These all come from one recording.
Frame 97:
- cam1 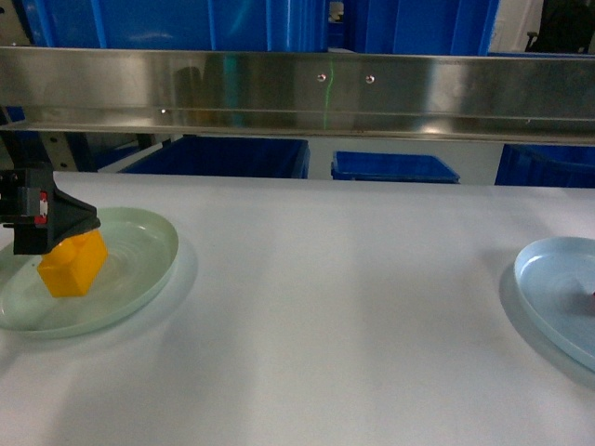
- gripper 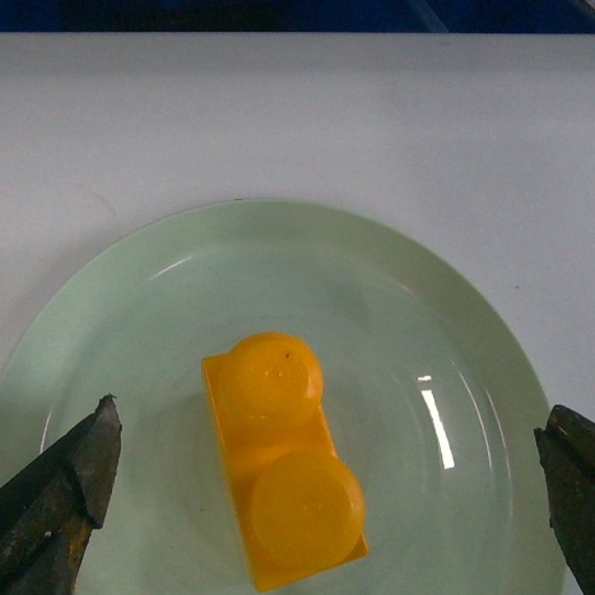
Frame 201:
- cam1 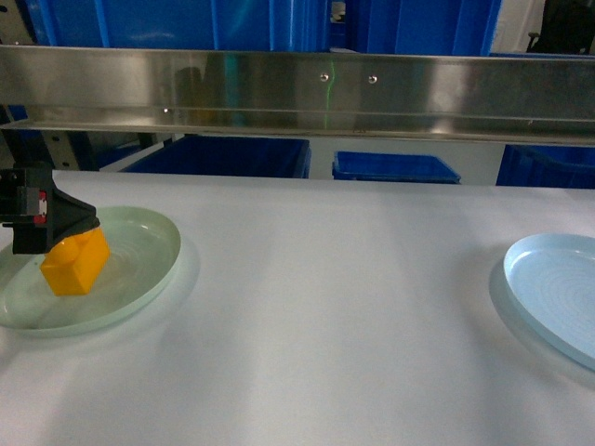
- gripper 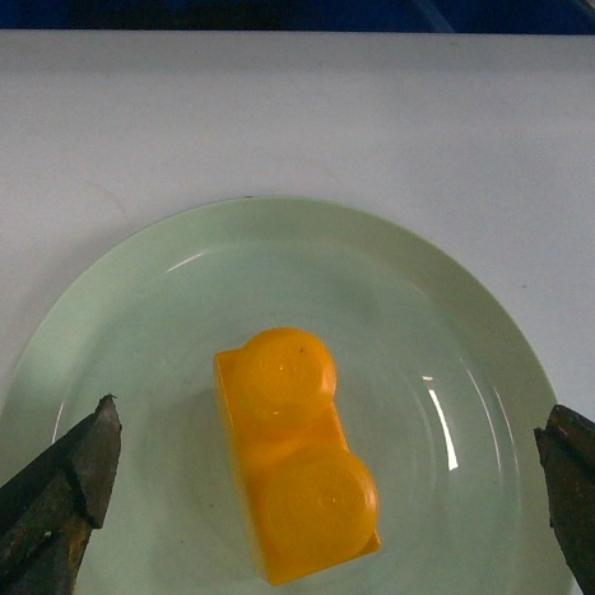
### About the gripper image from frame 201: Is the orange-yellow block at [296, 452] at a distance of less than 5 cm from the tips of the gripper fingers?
Yes.

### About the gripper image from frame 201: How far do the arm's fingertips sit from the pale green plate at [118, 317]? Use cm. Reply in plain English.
About 10.9 cm from the pale green plate at [118, 317].

